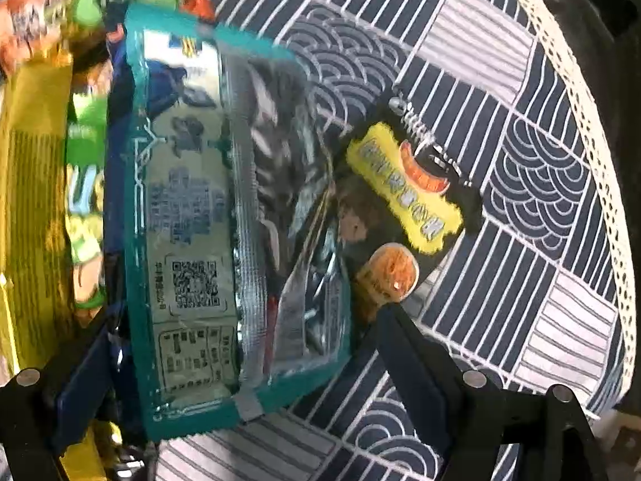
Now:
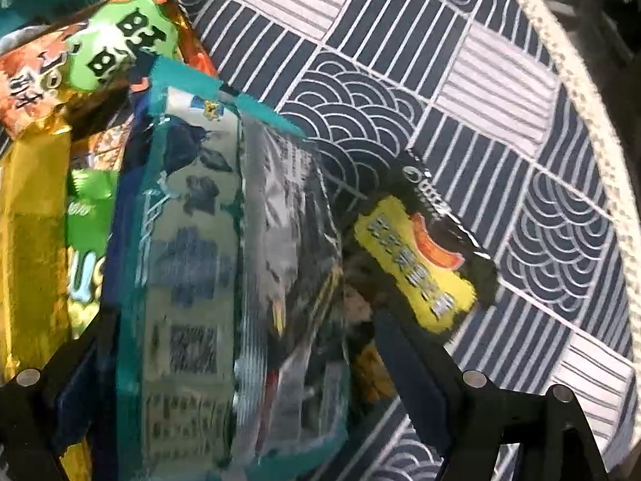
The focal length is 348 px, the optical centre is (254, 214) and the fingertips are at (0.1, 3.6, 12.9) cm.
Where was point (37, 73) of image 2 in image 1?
[42, 9]
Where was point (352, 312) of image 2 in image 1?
[348, 232]
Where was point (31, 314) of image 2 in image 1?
[27, 230]
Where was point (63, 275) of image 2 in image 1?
[61, 194]
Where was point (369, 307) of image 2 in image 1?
[364, 227]
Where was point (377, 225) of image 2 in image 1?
[368, 150]
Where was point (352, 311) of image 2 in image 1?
[348, 231]
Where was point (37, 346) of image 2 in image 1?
[31, 265]
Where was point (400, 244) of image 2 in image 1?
[390, 169]
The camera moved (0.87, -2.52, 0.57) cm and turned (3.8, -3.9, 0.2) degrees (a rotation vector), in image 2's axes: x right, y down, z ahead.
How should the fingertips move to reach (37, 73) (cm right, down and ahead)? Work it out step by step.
Match in image 1: (42, 9)
Lens distortion: too large to triangulate
Depth by eye: about 14.0 cm
Right of the camera: about -10.9 cm
Down from the camera: about -7.1 cm
Offset = (right, down, depth) - fingertips = (-10.9, -7.1, 14.0) - (0.1, 3.6, 12.9) = (-11.0, -10.7, 1.1) cm
Would the fingertips close on that exact spot? no
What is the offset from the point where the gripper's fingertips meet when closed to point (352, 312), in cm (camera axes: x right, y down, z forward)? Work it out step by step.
Match in image 1: (348, 232)
Lens distortion: too large to triangulate
Depth by eye: about 13.6 cm
Right of the camera: about 4.1 cm
Down from the camera: about 4.0 cm
Offset = (right, down, depth) - fingertips = (4.1, 4.0, 13.6) - (0.1, 3.6, 12.9) = (4.0, 0.4, 0.7) cm
Would the fingertips close on that exact spot? maybe
